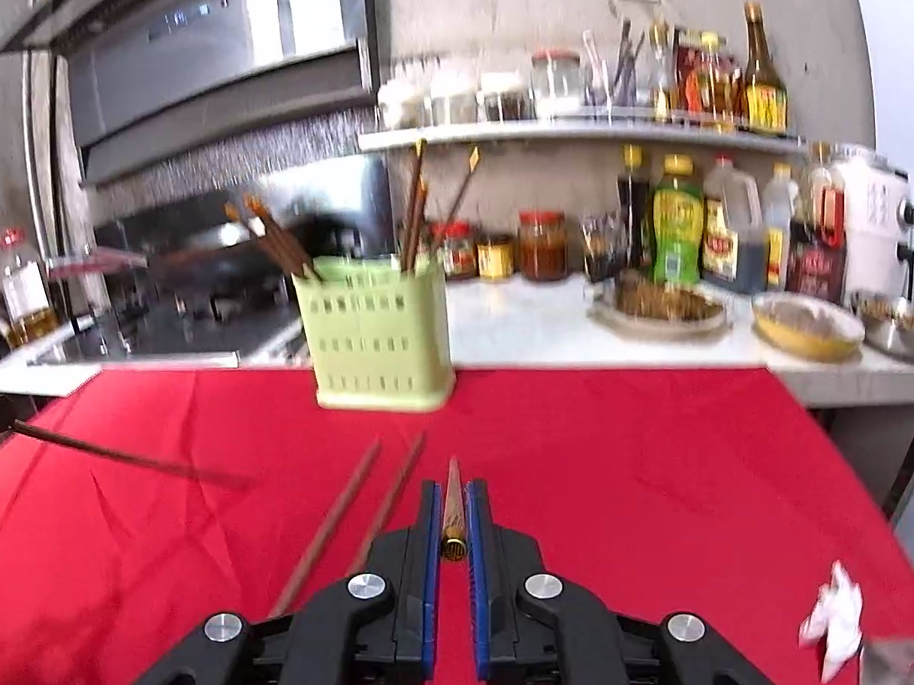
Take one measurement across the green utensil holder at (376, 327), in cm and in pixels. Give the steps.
Real size ≈ 16.1 cm
Edges: (367, 260), (382, 409)
Apparent size = √((382 - 367)² + (409 - 260)²) = 150 px
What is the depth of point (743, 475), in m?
0.311
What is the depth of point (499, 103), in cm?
67.5
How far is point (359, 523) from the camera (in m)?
0.315
